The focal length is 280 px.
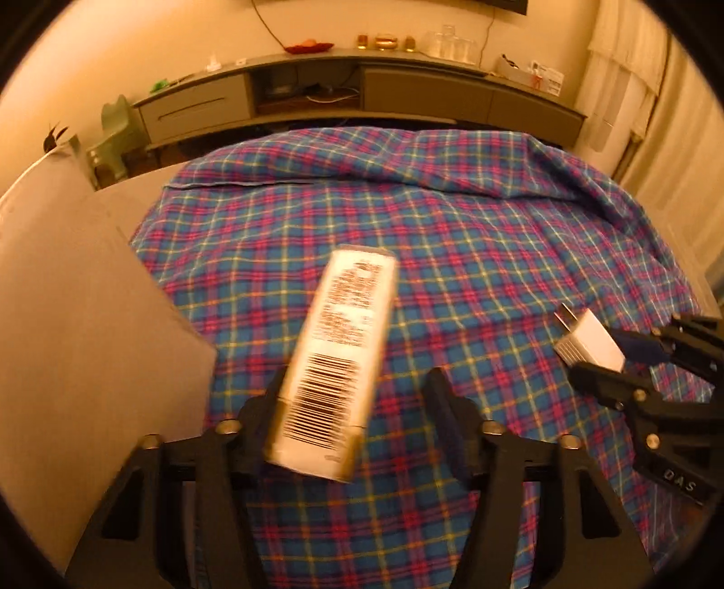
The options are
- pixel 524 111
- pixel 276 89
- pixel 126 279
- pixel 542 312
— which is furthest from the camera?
pixel 276 89

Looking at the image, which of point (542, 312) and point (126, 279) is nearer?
point (126, 279)

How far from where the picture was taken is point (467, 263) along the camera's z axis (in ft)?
0.536

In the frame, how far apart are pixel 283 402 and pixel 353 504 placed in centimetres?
5.7

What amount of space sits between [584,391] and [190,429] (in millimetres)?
195

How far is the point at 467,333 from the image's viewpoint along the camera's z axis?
0.137m

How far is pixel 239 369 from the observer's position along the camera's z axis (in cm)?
12.5

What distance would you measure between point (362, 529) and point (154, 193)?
0.326m

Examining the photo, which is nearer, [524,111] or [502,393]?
[502,393]

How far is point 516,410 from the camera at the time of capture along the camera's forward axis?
11.4 cm

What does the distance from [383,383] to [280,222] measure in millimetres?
126

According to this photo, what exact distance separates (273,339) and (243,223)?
97mm

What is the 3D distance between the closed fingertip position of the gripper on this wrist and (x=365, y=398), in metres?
0.046

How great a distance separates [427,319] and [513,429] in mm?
73

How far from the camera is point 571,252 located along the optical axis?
0.543 feet

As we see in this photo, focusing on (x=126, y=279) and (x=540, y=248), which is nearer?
(x=126, y=279)

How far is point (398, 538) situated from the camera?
0.084 meters

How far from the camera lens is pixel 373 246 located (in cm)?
16.9

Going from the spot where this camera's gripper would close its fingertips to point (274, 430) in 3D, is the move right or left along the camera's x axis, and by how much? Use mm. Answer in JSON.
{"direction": "left", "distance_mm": 27}

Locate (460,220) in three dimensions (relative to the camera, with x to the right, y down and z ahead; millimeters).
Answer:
(72, -56, 182)

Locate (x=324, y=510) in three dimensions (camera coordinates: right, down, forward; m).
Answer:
(-0.014, 0.087, 0.091)

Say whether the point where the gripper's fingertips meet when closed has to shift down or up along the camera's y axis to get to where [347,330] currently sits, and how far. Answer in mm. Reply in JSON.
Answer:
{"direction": "up", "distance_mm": 25}

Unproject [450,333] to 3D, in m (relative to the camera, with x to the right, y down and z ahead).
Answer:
(0.047, 0.017, 0.137)

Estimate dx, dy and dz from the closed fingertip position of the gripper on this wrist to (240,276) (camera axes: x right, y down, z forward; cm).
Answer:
(-6.8, -4.8, 2.1)

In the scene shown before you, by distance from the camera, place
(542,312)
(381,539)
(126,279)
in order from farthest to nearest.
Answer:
1. (542,312)
2. (381,539)
3. (126,279)

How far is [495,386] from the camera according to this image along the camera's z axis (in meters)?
0.121

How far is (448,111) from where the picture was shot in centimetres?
96.5
